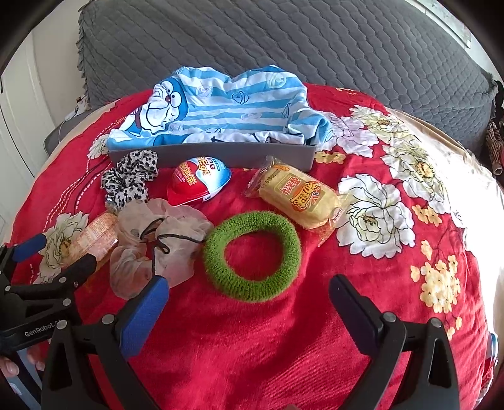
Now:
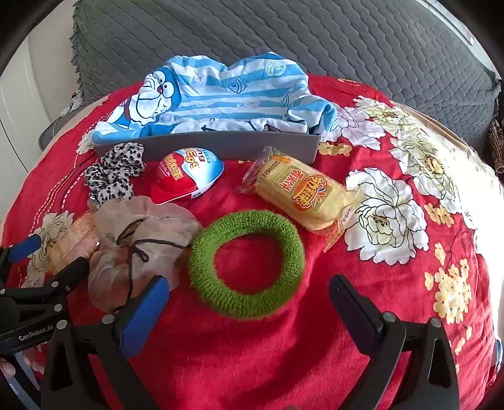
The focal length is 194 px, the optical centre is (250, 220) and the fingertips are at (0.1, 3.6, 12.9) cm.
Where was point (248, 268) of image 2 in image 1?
[253, 258]
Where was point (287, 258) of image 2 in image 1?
[286, 250]
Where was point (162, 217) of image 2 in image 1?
[179, 217]
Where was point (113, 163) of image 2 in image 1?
[129, 168]
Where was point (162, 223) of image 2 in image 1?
[180, 221]
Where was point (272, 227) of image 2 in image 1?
[274, 225]
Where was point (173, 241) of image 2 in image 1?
[190, 236]
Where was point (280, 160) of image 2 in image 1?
[281, 168]
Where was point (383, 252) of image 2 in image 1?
[371, 247]
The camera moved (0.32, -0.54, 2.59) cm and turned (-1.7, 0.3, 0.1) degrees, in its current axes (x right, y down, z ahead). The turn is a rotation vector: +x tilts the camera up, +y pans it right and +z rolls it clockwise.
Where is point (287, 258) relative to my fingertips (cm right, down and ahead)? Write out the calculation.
In image 1: (286, 250)
Lens distortion: small
With the camera's turn undone = (286, 250) rotated by (1.7, -0.3, -0.1) degrees = (285, 244)
Parallax in y = 244 - 258 = -14 px
Pixels from centre = 244 - 220 = 24 px
Depth = (focal length * move down - pixels from centre * move ahead) / parallax = (194 * (-0.54) - 24 * 2.59) / (-14) = (-104.76 - 62.16) / (-14) = -166.92 / (-14) = 11.9 cm
Right of the camera = (x - centre x) * depth / focal length = (287 - 250) * 11.9 / 194 = 2.3 cm
Down from the camera = (y - centre y) * depth / focal length = (258 - 220) * 11.9 / 194 = 2.3 cm
Offset = (right, down, depth) - fingertips = (2.3, 2.3, 11.9) - (0.1, 3.6, 12.9) = (2.2, -1.3, -1.0) cm
Would closing now pinch that exact spot? maybe
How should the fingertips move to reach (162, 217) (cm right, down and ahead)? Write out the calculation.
In image 1: (179, 217)
Lens distortion: too large to triangulate
Depth by eye: about 13.6 cm
Right of the camera: about -6.7 cm
Down from the camera: about -0.2 cm
Offset = (right, down, depth) - fingertips = (-6.7, -0.2, 13.6) - (0.1, 3.6, 12.9) = (-6.8, -3.8, 0.7) cm
Would closing now pinch that exact spot? no
